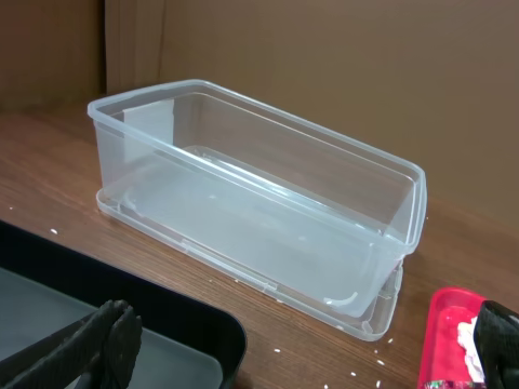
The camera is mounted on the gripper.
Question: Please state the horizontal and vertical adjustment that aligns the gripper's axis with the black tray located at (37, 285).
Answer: left by 20.9 cm, then down by 10.9 cm

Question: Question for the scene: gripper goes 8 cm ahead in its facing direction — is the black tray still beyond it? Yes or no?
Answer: yes

